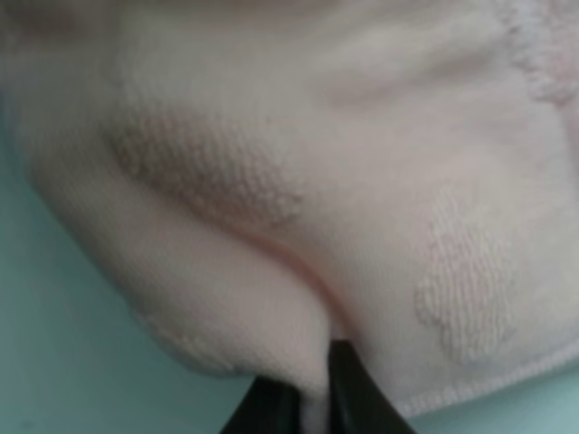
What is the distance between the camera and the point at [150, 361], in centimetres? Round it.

Looks like 14 centimetres.

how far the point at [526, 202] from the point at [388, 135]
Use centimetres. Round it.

~4 centimetres

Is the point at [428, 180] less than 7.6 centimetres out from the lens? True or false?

false

